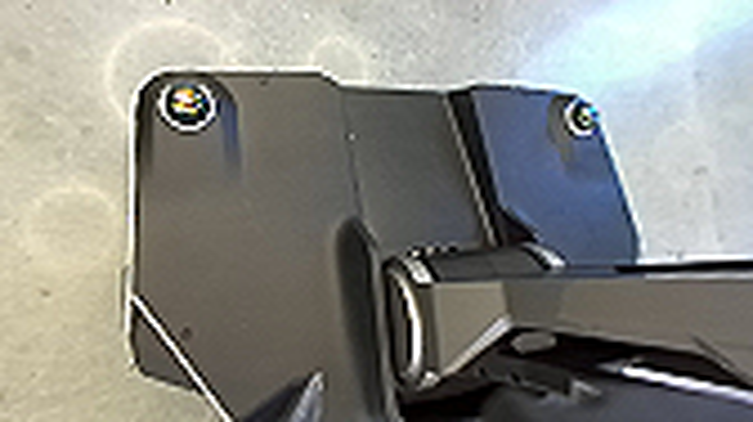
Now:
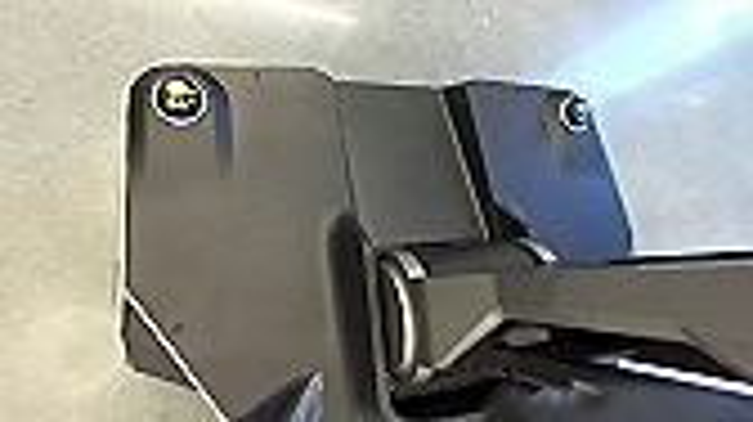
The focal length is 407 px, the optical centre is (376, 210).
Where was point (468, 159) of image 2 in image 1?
[472, 160]
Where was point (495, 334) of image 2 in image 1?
[503, 340]
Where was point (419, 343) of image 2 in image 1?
[426, 347]
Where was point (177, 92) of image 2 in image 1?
[185, 96]
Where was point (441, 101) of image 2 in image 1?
[446, 105]
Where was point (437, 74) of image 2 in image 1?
[442, 78]
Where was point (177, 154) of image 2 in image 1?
[185, 159]
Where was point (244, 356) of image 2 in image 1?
[251, 360]
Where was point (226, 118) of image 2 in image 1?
[234, 123]
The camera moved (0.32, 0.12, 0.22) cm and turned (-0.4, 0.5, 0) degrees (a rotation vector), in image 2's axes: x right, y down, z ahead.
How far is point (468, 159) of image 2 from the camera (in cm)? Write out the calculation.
Same point in image 1: (472, 160)
Lens distortion: small
Corrected for the turn = (472, 160) rotated by (0.4, -0.5, 0) degrees = (468, 157)
Shift in y = 157 - 159 = -2 px, too small to triangulate
Depth ~ 56.5 cm
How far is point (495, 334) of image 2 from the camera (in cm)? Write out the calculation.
Same point in image 1: (503, 340)
Lens distortion: small
Corrected for the turn = (503, 340) rotated by (0.4, -0.5, 0) degrees = (499, 337)
Shift in x = 499 - 495 = 4 px, too small to triangulate
Depth ~ 31.4 cm
